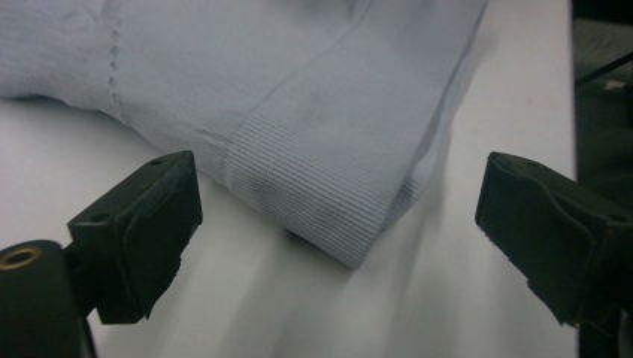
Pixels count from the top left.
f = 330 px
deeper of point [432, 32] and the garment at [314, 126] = point [432, 32]
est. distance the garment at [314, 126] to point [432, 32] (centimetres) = 10.3
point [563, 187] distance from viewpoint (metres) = 0.074
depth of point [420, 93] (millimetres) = 154
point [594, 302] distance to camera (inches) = 2.5
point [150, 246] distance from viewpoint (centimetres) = 7.1
